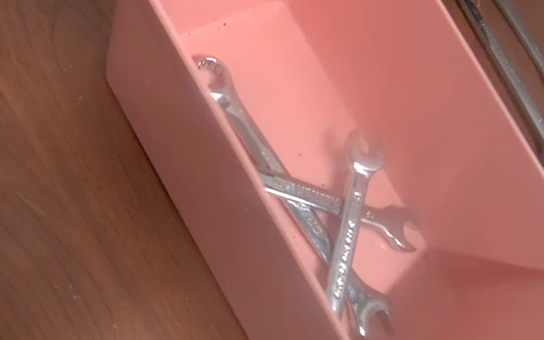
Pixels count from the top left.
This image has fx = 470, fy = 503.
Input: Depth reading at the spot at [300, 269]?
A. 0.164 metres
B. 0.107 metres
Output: A. 0.164 metres
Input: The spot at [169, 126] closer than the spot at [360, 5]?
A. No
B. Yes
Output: B. Yes
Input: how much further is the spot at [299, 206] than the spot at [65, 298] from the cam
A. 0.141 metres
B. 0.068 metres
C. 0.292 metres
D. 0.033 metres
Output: B. 0.068 metres
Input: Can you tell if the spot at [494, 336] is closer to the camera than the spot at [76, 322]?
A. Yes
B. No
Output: B. No
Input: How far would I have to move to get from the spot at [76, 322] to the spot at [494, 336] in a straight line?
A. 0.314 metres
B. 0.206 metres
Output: B. 0.206 metres
